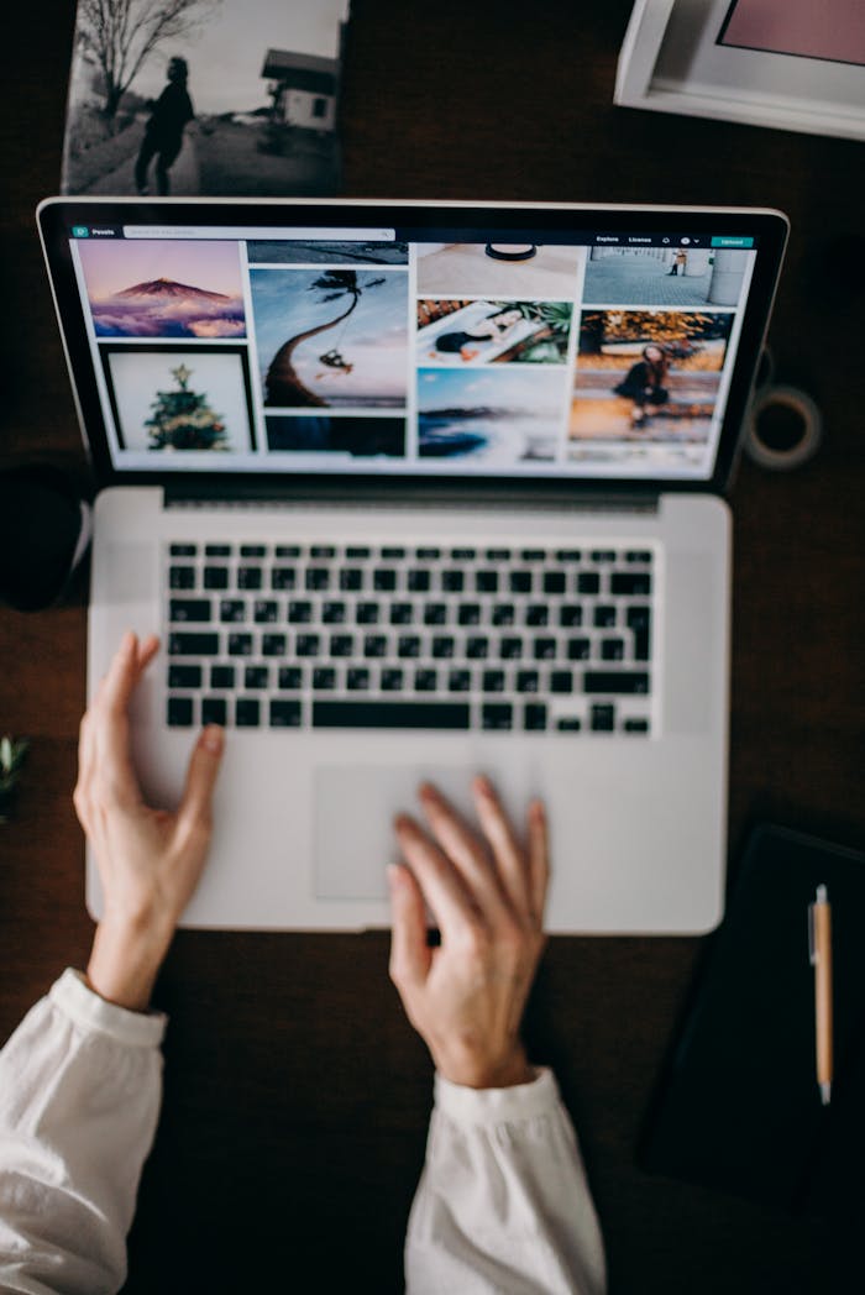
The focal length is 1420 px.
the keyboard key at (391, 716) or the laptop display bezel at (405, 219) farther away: The keyboard key
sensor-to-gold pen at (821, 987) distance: 81 cm
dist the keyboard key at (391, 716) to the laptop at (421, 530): 11 cm
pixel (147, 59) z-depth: 80 cm
